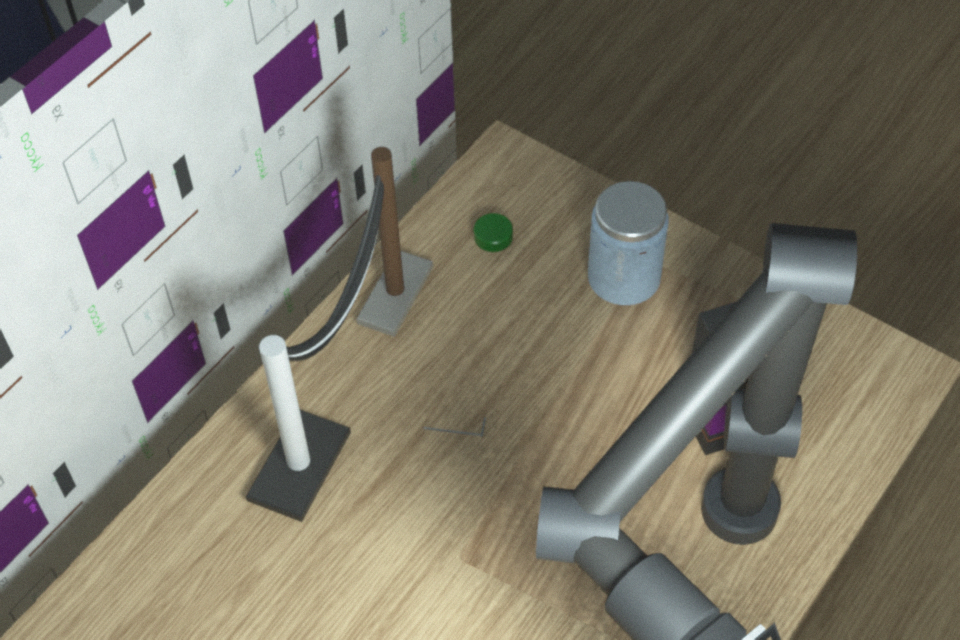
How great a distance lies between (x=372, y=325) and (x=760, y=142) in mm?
1272

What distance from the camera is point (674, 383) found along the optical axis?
51.23 inches

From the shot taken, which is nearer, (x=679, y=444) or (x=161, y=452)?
(x=679, y=444)

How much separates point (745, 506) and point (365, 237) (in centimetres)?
50.9

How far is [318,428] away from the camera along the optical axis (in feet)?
5.706

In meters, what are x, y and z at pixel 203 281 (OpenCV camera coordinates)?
(-0.322, -0.045, 1.762)

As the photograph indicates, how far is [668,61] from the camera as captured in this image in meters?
2.985

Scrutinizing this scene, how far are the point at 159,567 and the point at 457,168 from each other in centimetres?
65.5

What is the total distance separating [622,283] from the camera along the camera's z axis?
5.933ft

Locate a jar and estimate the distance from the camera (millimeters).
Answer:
(627,243), 1751 millimeters

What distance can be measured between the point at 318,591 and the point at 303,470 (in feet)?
0.473

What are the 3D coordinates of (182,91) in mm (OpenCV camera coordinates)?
(-304, -234, 1547)

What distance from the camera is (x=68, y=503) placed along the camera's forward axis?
1.752m

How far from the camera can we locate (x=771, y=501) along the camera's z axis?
1653 millimetres

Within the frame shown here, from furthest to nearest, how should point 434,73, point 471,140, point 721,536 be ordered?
point 471,140 > point 434,73 > point 721,536

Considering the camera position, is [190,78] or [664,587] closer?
[664,587]

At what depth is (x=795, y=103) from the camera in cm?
291.5

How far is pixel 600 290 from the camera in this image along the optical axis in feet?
6.039
